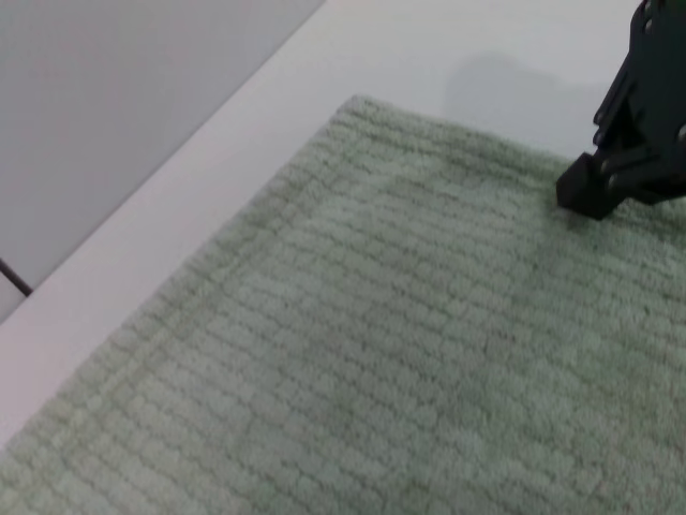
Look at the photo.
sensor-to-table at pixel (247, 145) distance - 35.1 centimetres
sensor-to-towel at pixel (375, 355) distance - 24.9 centimetres
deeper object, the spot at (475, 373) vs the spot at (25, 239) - The spot at (25, 239)
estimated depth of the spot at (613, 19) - 34.6 centimetres
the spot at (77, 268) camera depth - 32.3 centimetres
